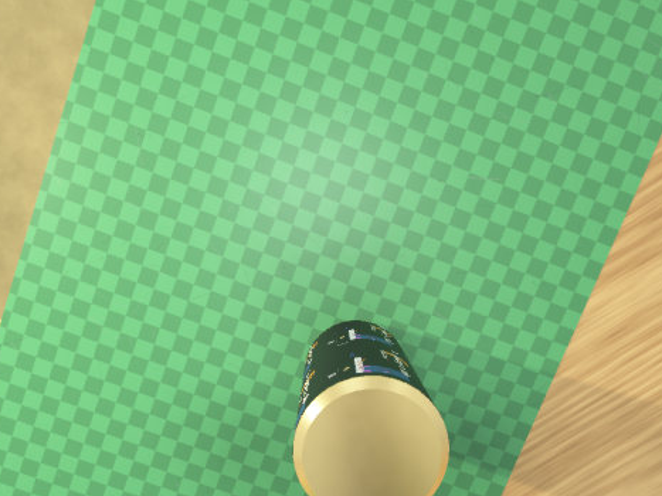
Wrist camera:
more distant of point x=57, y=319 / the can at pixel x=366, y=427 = Point x=57, y=319
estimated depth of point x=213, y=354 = 31.7 cm
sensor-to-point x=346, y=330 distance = 28.4 cm
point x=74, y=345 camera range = 31.6 cm
